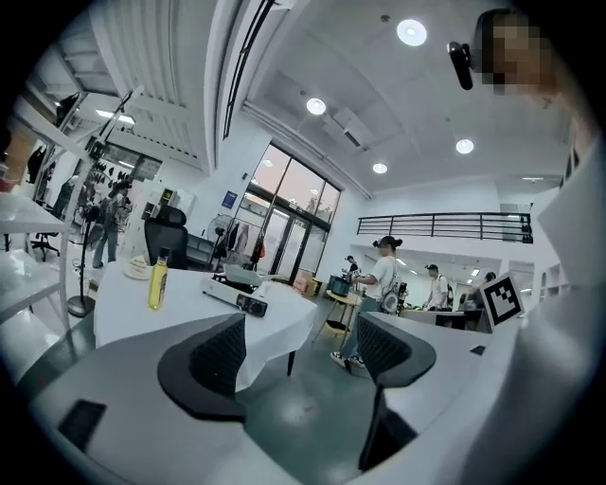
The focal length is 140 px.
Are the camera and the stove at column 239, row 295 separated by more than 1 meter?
No
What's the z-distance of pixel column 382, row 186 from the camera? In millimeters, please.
5646 millimeters.
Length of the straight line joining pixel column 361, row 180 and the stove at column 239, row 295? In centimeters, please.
Roughly 671.4 centimeters.
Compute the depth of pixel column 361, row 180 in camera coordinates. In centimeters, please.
Depth: 583.9 centimeters.
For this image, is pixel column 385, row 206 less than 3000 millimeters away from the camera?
No
